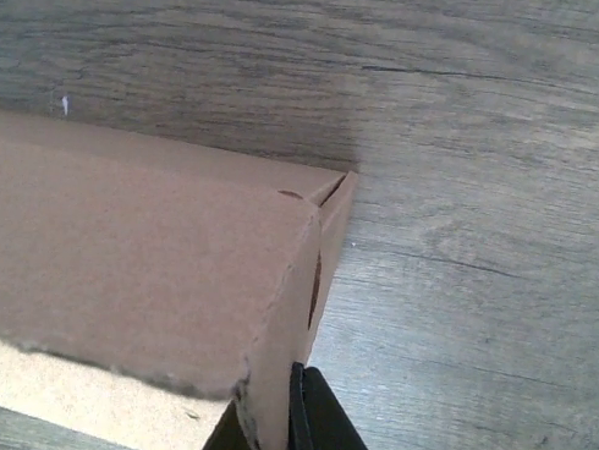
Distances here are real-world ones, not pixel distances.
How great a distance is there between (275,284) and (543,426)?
0.257 meters

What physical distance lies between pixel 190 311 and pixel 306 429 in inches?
1.22

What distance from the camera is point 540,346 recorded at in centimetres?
27.7

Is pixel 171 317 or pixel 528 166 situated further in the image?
pixel 528 166

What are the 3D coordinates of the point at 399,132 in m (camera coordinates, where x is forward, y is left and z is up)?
(0.273, -0.056, 0.052)

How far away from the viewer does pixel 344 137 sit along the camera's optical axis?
0.911ft

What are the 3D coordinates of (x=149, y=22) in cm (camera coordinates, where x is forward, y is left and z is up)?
(28.5, 9.2, 12.4)

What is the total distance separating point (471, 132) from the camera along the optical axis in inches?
10.57

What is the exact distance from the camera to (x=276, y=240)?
113mm

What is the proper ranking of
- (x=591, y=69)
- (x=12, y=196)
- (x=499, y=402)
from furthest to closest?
(x=499, y=402), (x=591, y=69), (x=12, y=196)

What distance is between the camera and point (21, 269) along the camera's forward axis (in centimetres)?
9.5

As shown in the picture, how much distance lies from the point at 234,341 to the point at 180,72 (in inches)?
9.48

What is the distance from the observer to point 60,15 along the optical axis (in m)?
0.292

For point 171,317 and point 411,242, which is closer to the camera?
point 171,317

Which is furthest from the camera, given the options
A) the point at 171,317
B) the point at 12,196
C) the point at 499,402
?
the point at 499,402

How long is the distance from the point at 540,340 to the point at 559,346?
0.034 ft

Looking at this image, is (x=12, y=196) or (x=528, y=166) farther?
(x=528, y=166)

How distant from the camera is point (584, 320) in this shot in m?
0.272

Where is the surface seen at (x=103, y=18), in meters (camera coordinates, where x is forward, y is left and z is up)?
(0.288, 0.122, 0.128)

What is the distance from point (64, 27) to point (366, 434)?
0.318m

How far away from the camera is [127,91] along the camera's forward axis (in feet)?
0.957

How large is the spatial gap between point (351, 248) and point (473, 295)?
0.074m

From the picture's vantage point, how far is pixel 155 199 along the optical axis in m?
0.126
